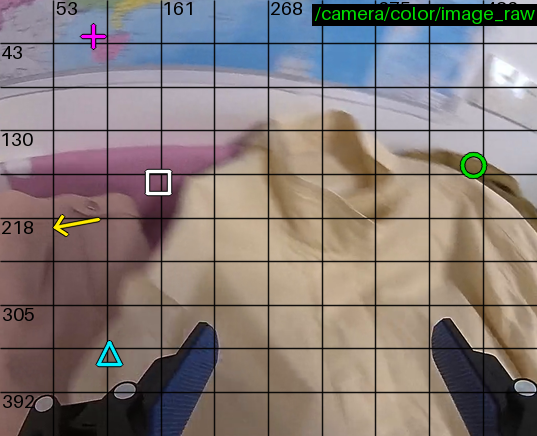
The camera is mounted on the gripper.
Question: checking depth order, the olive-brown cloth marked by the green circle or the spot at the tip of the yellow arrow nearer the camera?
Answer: spot at the tip of the yellow arrow

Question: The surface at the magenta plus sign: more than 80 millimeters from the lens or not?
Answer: Yes.

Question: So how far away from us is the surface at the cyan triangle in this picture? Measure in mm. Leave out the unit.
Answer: 152

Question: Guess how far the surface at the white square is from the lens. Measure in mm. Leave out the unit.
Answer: 309

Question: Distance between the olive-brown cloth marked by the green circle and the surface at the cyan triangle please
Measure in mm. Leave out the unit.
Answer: 486

